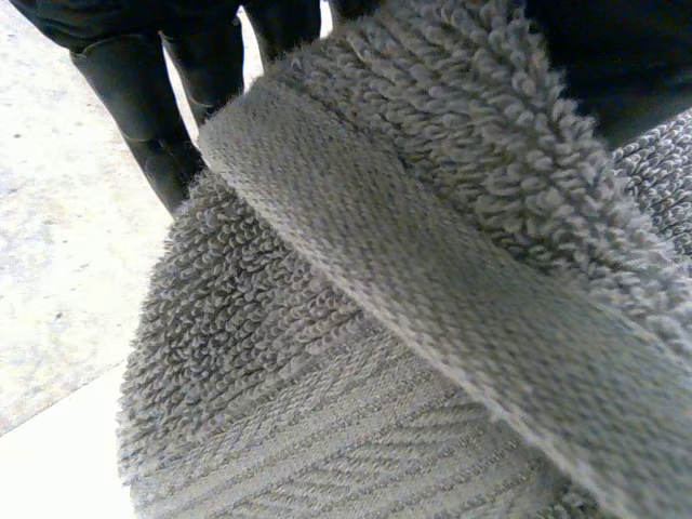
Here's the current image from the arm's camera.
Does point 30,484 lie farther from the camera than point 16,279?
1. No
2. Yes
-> 1
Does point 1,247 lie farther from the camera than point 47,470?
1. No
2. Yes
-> 2
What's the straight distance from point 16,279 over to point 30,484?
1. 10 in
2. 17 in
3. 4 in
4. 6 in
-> 1
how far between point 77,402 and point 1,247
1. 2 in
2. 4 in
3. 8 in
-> 3
